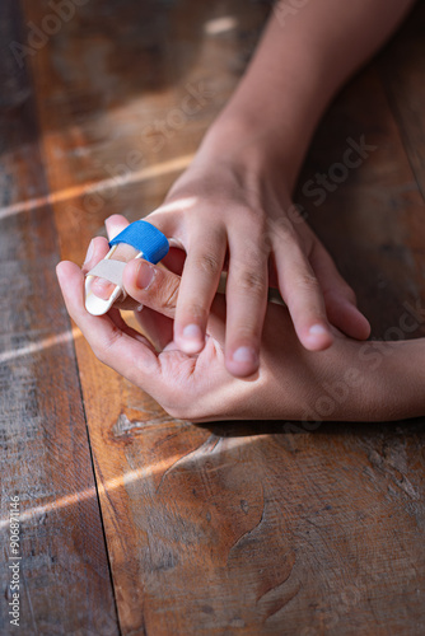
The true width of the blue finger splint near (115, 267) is 2.3 centimetres.
